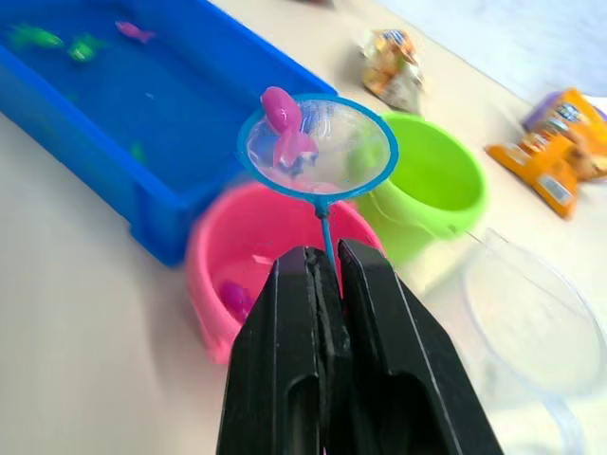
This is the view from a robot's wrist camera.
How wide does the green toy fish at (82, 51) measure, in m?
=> Close to 0.024 m.
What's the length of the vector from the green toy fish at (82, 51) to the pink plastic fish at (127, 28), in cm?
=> Roughly 6.4 cm in a straight line.
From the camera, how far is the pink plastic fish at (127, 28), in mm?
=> Looks like 379 mm.
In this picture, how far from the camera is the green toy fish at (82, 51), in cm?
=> Roughly 33.7 cm.
